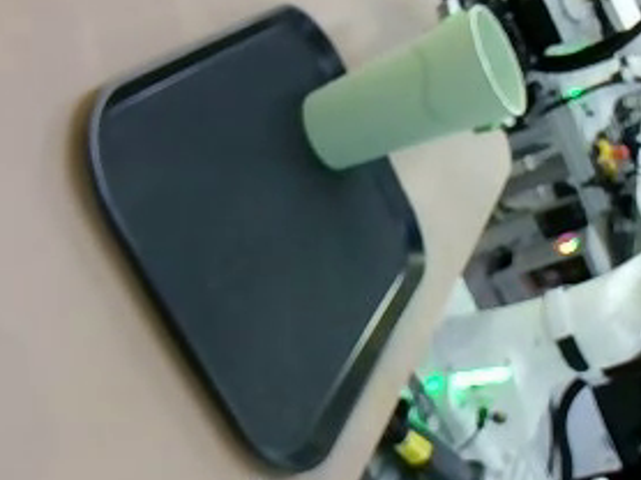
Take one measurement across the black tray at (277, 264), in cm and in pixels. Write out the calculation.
Real size ≈ 26.3 cm
Edges: (183, 55), (352, 407)
Size in the image = sqrt((352 - 183)^2 + (407 - 55)^2) = 390 px
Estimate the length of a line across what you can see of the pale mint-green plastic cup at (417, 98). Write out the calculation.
Real size ≈ 17.3 cm
Edges: (314, 150), (512, 51)
Size in the image = sqrt((512 - 314)^2 + (150 - 51)^2) = 221 px
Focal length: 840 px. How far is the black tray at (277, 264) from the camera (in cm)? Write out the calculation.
Distance from the camera = focal length * real size / size in the image = 840 * 26.3 / 390 = 56.6 cm
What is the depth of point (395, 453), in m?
0.896
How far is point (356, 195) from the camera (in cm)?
69.5
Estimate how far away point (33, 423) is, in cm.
34.3
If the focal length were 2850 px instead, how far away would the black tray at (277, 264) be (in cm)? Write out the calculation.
Distance from the camera = focal length * real size / size in the image = 2850 * 26.3 / 390 = 192.2 cm
